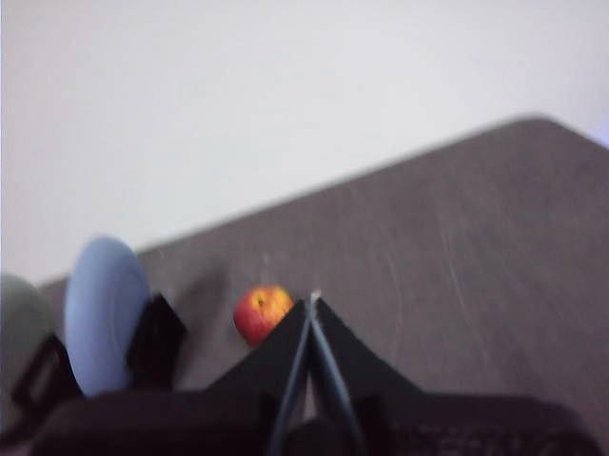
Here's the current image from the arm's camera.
> by how far is the apple above or below the gripper axis in the wrist cam image
Answer in a sentence.
The gripper-frame vertical offset from the gripper line to the apple comes out to 0.197 m down.
> Before grasping the apple, should you move the gripper right?
no
> Does reaching the blue plate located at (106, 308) mean moving the hand left or right? Answer in a sentence.
To grasp the blue plate, the jaws have to slide left.
> In this picture, how far from the camera is the blue plate? Answer in a sentence.
The camera is separated from the blue plate by 0.446 m.
> Looking down the gripper's axis, how far ahead of the tips is the apple? Answer in a sentence.
The remaining forward travel before the fingers are even with the apple is 0.307 m.
